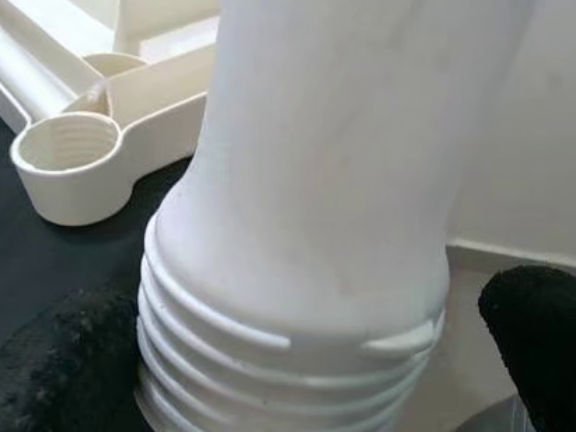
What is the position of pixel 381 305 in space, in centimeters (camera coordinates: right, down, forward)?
(1.3, 1.2, 7.8)

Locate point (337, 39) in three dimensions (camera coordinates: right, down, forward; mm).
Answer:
(5, -19, 63)

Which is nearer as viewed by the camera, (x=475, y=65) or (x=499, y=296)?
(x=475, y=65)

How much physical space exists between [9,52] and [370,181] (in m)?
0.380

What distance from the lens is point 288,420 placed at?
0.079 metres

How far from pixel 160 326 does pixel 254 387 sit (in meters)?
0.016

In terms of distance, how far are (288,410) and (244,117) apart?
1.59 inches

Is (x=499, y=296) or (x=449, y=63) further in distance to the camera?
(x=499, y=296)

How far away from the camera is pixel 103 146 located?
1.018 ft

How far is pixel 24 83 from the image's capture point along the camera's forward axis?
1.158 feet

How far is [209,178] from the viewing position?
0.075 m

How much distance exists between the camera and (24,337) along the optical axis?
7.3 centimetres

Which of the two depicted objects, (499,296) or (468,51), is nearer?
(468,51)

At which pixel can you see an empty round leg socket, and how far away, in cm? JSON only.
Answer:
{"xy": [73, 157], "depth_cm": 30.6}

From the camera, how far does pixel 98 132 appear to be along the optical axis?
12.12 inches

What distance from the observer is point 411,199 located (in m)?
0.073

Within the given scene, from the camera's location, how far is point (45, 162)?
300 millimetres
